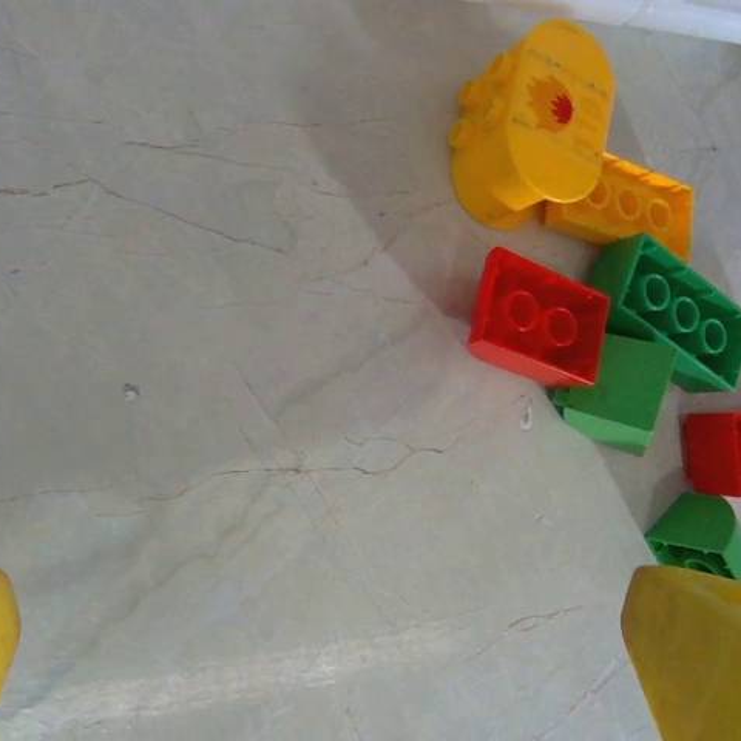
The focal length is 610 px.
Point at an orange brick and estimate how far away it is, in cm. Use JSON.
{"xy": [619, 201], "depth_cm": 22.9}
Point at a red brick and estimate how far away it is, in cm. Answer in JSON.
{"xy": [539, 317], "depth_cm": 19.6}
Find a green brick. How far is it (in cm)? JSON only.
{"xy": [675, 309], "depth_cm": 22.6}
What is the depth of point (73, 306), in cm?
16.6
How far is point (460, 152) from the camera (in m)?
0.208
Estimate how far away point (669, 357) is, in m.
0.202
